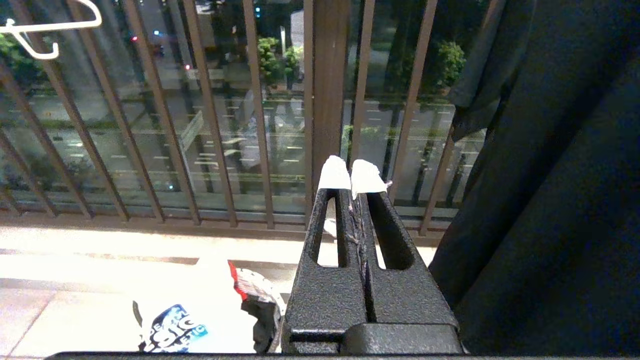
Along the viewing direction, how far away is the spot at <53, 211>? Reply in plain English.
44.8 inches.
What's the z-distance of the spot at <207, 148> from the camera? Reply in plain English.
37.6 inches from the camera.
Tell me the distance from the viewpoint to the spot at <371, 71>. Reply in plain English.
It's 30.3 inches away.
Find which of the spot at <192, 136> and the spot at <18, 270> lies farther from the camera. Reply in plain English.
It would be the spot at <18, 270>.
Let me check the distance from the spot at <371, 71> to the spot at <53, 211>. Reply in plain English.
Close to 46.5 inches.
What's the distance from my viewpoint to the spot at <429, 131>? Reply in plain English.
Roughly 34.4 inches.
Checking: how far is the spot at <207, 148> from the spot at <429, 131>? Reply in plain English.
Approximately 25.0 inches.
